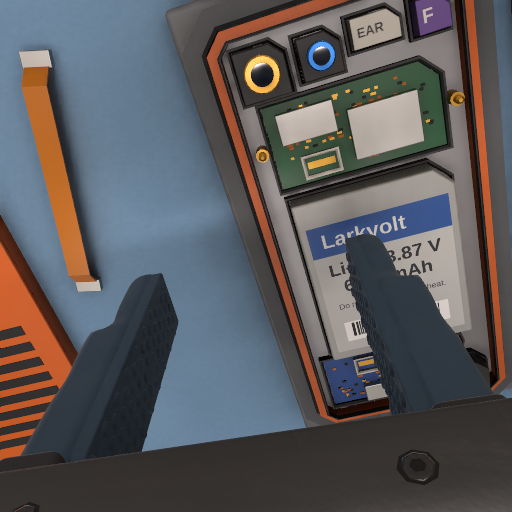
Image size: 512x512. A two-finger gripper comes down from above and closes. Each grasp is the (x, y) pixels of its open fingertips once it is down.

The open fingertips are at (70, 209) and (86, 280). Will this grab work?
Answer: No

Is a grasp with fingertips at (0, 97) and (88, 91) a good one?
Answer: Yes

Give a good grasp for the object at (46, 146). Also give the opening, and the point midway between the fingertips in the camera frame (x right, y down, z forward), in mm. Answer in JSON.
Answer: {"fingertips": [[25, 184], [102, 182]], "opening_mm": 32, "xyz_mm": [-78, -29, 190]}

